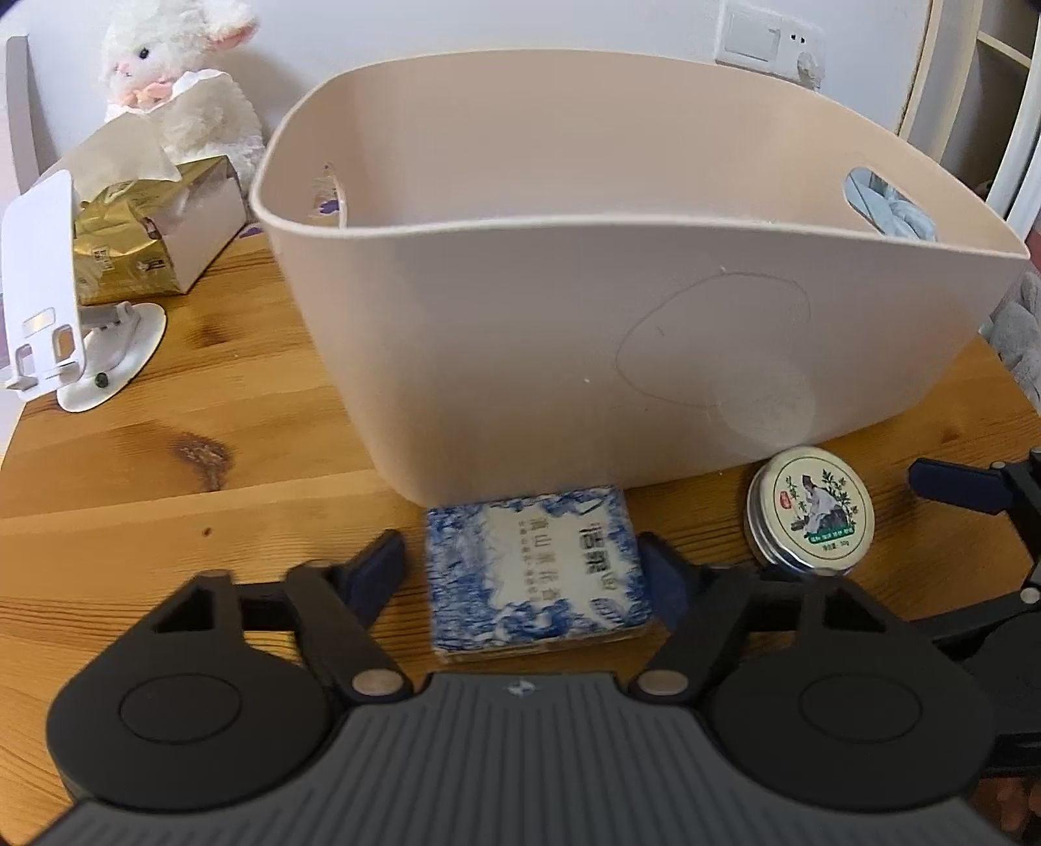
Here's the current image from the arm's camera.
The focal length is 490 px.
Compared with the white plush lamb at pixel (215,118), the blue-and-white patterned soap box at pixel (529,571) sits to the right in the photo.
the depth move for the blue-and-white patterned soap box at pixel (529,571) to reach the white plush lamb at pixel (215,118), relative to the camera, is farther
The white plush lamb at pixel (215,118) is the target; the vertical direction the blue-and-white patterned soap box at pixel (529,571) needs to travel in the image is up.
